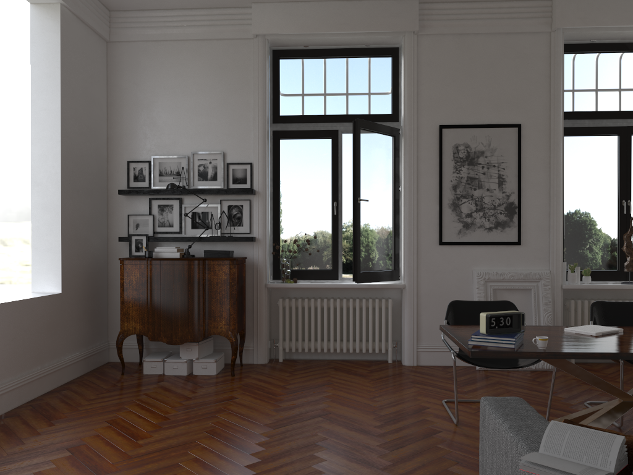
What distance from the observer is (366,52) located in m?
6.35

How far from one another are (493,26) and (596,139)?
1740mm

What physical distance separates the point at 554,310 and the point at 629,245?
3.65 ft

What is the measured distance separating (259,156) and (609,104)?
401cm

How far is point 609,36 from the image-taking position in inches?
239

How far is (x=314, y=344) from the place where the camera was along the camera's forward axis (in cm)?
627

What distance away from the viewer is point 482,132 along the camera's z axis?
6014mm

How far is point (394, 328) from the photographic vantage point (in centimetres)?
648

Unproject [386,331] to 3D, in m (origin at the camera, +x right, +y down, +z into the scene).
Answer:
(0.82, 0.97, 6.48)

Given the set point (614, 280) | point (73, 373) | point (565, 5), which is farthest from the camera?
point (614, 280)

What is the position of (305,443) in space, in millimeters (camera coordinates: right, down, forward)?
(-77, 1308, 3690)

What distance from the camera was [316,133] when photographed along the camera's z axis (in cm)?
639

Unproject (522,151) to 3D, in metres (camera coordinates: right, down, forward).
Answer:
(2.25, -1.08, 6.01)

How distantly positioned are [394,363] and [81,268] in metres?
3.51

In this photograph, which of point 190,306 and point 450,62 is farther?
point 450,62

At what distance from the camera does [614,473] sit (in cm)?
163

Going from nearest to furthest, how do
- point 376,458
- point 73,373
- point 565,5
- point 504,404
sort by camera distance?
point 504,404, point 376,458, point 73,373, point 565,5

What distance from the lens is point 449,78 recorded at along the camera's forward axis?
19.8 ft

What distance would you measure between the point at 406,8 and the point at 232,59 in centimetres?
199

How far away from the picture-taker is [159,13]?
6.17m

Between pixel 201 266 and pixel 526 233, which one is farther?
pixel 526 233

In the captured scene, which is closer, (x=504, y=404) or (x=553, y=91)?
(x=504, y=404)

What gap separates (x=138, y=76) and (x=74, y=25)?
0.88 m
